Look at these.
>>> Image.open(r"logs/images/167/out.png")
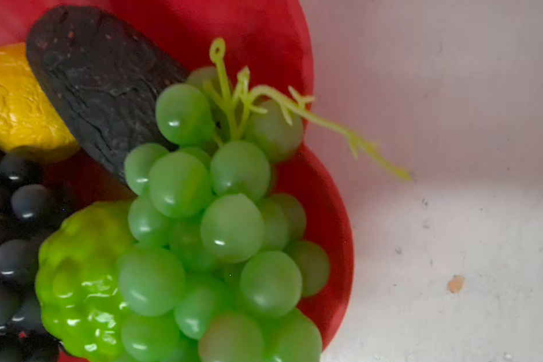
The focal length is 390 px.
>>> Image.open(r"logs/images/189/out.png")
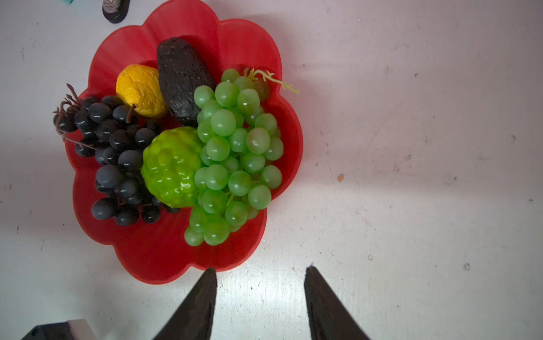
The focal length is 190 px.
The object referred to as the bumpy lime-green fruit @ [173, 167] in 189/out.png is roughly 2.5 in long.
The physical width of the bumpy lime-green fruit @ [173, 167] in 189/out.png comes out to 1.8 in.
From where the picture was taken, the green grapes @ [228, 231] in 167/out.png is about 4.4 in away.
